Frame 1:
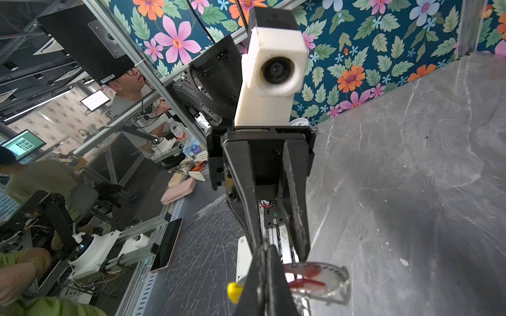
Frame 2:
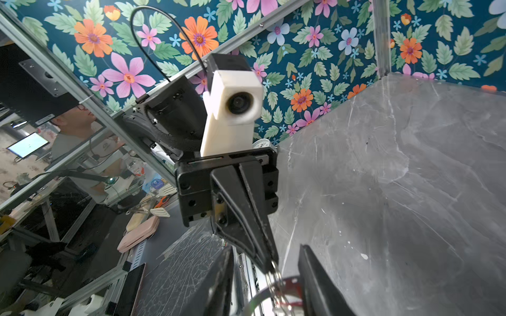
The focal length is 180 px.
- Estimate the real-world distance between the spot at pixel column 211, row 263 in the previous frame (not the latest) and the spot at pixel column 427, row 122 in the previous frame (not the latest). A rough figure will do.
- Close to 0.70 m.
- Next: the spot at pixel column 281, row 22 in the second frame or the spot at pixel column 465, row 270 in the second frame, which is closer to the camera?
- That's the spot at pixel column 465, row 270 in the second frame.
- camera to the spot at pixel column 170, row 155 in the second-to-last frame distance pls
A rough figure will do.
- I'd say 1.24 m.
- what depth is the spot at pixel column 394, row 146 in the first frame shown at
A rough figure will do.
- The depth is 0.49 m.
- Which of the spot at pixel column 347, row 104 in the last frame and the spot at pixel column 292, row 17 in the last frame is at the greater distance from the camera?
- That's the spot at pixel column 347, row 104 in the last frame.
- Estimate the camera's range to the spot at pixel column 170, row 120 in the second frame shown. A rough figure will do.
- 0.20 m or so.
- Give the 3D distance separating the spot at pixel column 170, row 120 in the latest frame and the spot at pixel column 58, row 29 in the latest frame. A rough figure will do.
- Approximately 0.61 m.
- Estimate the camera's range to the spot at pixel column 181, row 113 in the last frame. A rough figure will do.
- Its depth is about 0.20 m.
